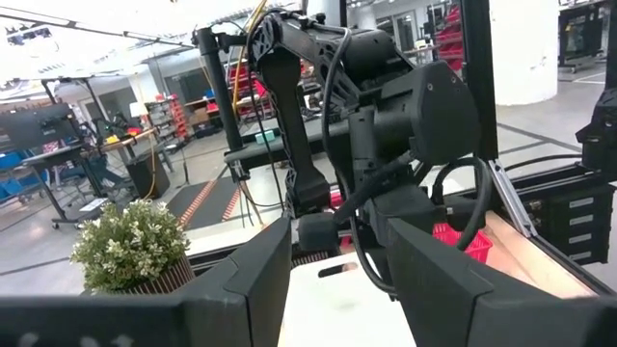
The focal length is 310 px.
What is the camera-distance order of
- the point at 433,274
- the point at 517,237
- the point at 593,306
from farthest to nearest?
the point at 517,237
the point at 433,274
the point at 593,306

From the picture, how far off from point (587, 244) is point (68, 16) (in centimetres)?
528.8

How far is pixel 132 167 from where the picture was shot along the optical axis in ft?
12.890

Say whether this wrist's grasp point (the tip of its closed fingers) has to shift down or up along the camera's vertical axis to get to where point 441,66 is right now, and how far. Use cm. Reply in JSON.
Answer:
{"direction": "up", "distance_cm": 10.4}

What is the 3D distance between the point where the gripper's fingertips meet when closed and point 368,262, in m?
0.221

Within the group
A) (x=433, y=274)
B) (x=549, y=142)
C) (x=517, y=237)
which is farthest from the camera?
(x=549, y=142)

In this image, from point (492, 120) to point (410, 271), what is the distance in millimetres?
582

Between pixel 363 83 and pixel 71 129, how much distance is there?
4925mm

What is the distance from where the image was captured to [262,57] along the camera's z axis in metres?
0.493

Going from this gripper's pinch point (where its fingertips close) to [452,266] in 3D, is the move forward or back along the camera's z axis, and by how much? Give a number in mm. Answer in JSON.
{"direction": "back", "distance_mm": 40}

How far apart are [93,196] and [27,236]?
0.914 m

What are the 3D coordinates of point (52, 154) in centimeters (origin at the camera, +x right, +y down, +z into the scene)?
(-318.4, -26.9, 379.9)

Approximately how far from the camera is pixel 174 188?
417.6 cm

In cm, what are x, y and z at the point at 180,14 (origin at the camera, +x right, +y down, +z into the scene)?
(-178.8, -221.6, 424.2)

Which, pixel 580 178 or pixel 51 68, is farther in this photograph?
pixel 51 68

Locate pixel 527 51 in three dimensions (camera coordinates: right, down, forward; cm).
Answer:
(228.2, -131.8, 325.3)

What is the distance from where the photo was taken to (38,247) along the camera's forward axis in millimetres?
3663

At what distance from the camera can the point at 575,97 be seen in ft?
11.254

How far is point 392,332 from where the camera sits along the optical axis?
0.396m

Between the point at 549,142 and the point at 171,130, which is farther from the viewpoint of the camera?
the point at 171,130

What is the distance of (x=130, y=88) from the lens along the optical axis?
468.2 centimetres

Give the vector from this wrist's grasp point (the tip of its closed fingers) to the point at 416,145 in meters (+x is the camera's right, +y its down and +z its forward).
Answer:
(0.072, -0.044, 0.133)

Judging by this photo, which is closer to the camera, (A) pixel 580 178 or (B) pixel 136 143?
(A) pixel 580 178

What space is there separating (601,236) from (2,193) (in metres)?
5.524

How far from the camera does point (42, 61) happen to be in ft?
13.870

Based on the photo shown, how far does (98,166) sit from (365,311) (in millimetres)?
4896

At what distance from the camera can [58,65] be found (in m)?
4.303
